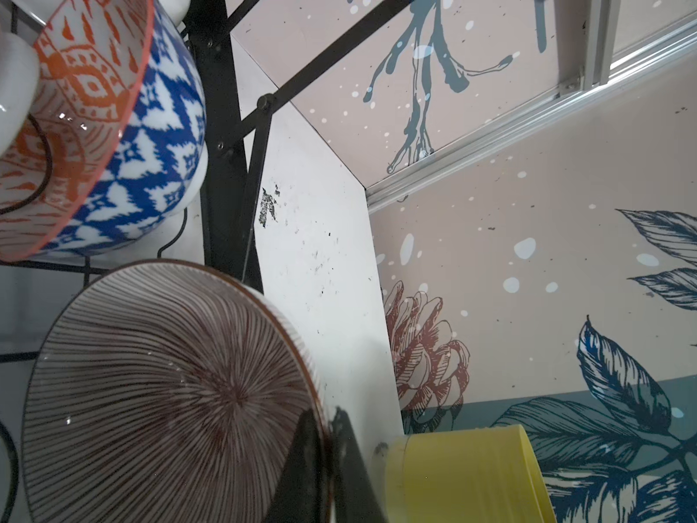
Input: Estimate the real-world distance between the blue zigzag bowl at (151, 149) and the point at (568, 280). Answer in meters.
Output: About 0.534 meters apart.
Input: What distance is there between the point at (294, 145) and the striped bowl at (170, 393) in meters?
Output: They're about 0.360 meters apart.
Input: Please compute the straight-line distance between the point at (162, 159) and the point at (634, 142). Answer in meters.
Output: ~0.632 meters
Input: Which of the blue zigzag bowl at (151, 149) or the striped bowl at (170, 393) is the shorter distance from the camera?
Output: Going with the blue zigzag bowl.
Input: how far away is the point at (634, 142) from the camera in this shot
Answer in meters.
Output: Depth: 0.475 meters.
Input: how much behind the point at (162, 159) is the point at (294, 145)
Answer in meters.
Output: 0.320 meters behind.
